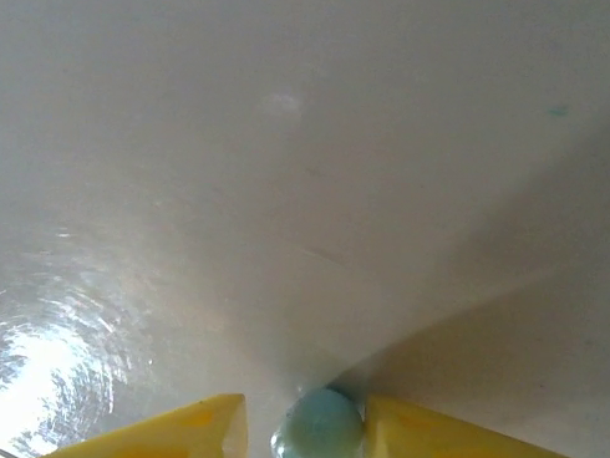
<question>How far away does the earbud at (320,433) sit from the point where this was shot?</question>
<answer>It's 8.7 centimeters away.</answer>
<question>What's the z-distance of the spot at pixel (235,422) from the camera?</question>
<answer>Estimated at 8.2 centimeters.</answer>
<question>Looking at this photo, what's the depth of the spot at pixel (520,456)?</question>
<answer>Maybe 6.6 centimeters.</answer>
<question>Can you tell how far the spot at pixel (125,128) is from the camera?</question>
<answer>Approximately 7.5 centimeters.</answer>
